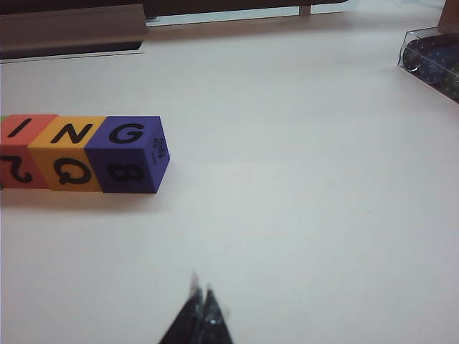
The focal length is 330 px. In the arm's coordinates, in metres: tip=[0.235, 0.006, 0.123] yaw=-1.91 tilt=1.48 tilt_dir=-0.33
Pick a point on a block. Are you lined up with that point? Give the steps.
Block: pixel (128, 153)
Going straight down, the gripper lands: below the picture
Error right in the picture ≈ -0.086 m
Error up in the picture ≈ 0.166 m
Picture right, in the arm's axes = (cos(yaw), sin(yaw)) = (cos(-1.91), sin(-1.91)) = (-0.333, -0.943)
Picture up, in the arm's axes = (-sin(yaw), cos(yaw)) = (0.943, -0.333)
Move = error right × picture right + error up × picture up = -0.086 × (-0.333, -0.943) + 0.166 × (0.943, -0.333) = (0.185, 0.026) m
Goal = tip + move = (0.235, 0.006) + (0.185, 0.026) = (0.420, 0.032) m
Length of the move = √(0.185² + 0.026²) = 0.187 m
Lined up (within 0.02 m)? 0.187 ≥ 0.02, so no
